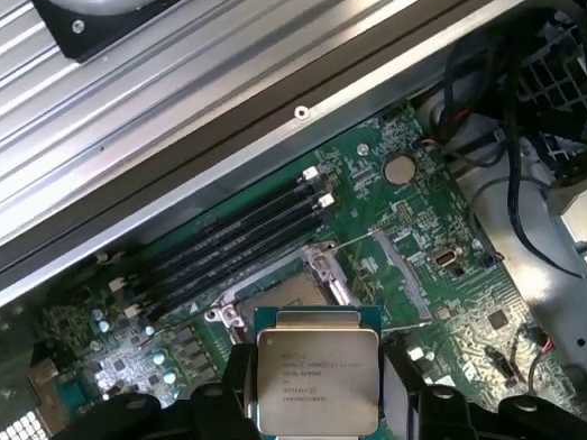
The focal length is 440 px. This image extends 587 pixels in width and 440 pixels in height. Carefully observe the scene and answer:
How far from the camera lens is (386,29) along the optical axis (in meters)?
0.150

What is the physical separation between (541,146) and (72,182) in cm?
33.6

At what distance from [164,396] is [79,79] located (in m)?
0.243

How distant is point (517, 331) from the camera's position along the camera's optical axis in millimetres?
302

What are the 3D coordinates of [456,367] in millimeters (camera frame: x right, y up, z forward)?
(111, -101, 303)

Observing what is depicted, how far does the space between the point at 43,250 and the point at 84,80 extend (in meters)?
0.222

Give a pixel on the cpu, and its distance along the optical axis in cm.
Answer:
(317,384), 13.7 cm

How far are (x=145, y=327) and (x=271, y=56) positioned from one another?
215mm

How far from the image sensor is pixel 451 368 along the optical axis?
0.303m

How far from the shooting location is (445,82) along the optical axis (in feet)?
0.774

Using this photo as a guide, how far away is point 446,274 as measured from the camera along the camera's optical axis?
0.993ft

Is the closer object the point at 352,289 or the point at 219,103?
the point at 352,289

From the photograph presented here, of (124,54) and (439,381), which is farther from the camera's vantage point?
(124,54)

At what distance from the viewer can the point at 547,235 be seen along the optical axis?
0.314 m

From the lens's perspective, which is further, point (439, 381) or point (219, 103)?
point (219, 103)

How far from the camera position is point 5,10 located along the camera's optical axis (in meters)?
0.328

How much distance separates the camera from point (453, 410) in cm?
9.5

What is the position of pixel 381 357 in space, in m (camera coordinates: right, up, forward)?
(0.027, -0.043, 0.139)
